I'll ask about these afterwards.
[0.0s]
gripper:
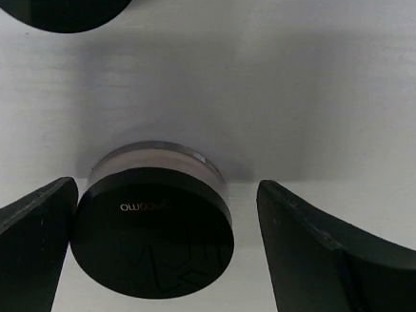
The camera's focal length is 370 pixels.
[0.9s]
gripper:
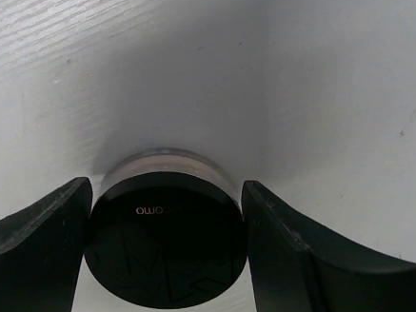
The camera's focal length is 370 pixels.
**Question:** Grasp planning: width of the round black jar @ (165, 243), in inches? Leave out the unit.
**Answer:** 2.3

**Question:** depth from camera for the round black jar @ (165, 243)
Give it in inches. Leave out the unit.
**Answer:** 5.4

